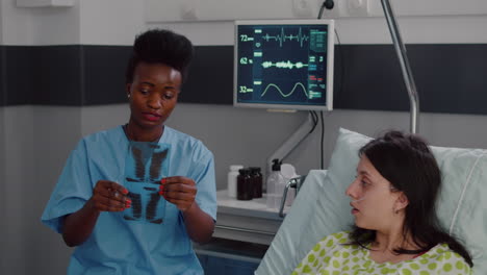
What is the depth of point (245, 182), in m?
2.891
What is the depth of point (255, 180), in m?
2.926
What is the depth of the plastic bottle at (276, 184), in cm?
281.1
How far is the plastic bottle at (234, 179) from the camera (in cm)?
295.1
